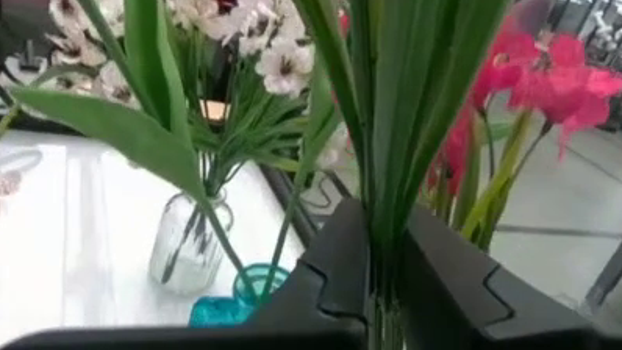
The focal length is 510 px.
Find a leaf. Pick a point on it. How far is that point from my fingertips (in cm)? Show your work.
Where the fingertips would meet: pixel (386, 223), depth: about 10.9 cm
Leaf: pixel (103, 119), depth: about 15.9 cm
Forward = object depth - fingertip depth = 15.9 - 10.9 = 5.0 cm
Right of the fingertips: about -8.4 cm
Down from the fingertips: about -2.4 cm
Straight-line distance = sqrt(forward^2 + right^2 + down^2) = sqrt(5.0^2 + (-8.4)^2 + (-2.4)^2) = 10.1 cm
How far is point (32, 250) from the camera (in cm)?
43.0
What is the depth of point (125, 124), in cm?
16.5
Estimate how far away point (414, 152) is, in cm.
9.0
